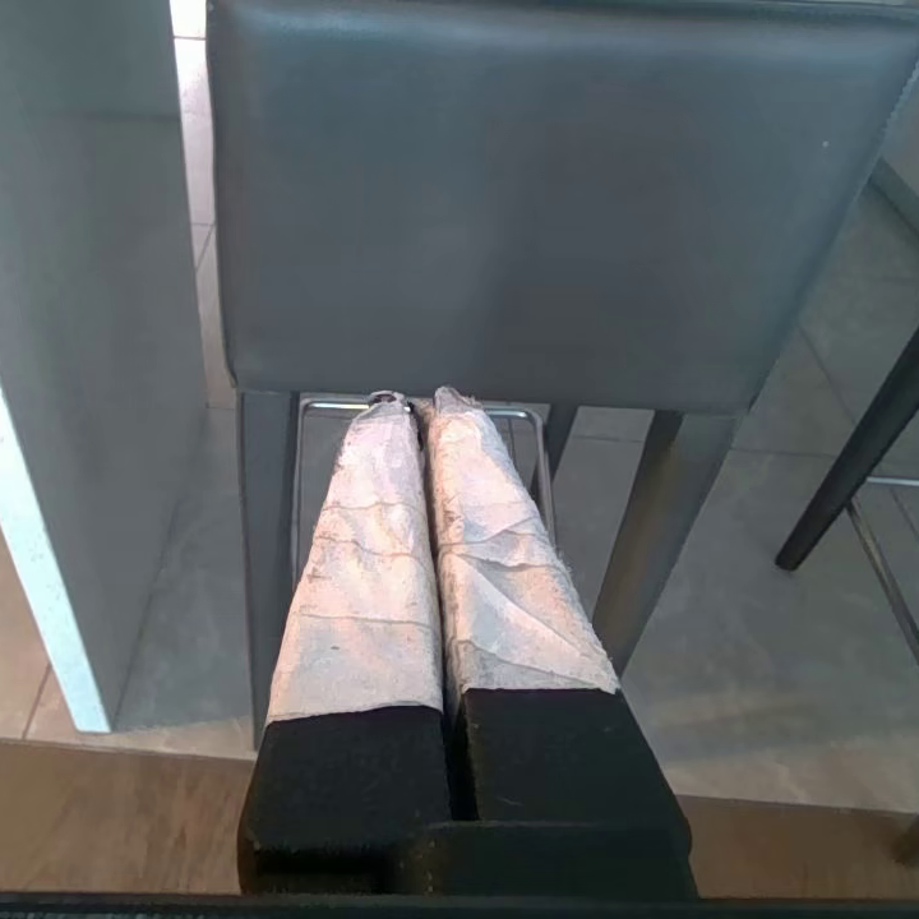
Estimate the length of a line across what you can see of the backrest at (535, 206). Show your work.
Real size ≈ 35.3 cm
Edge pixels: (216, 206), (848, 206)
Size in pixels = 848 - 216 = 632 px
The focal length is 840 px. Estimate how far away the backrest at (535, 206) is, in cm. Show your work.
Distance from the camera = focal length * real size / size in pixels = 840 * 35.3 / 632 = 46.9 cm
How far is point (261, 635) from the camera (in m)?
0.77
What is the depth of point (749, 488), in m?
1.26
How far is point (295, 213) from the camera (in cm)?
47.1
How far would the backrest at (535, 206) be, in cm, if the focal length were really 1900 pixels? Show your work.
Distance from the camera = focal length * real size / size in pixels = 1900 * 35.3 / 632 = 106.1 cm
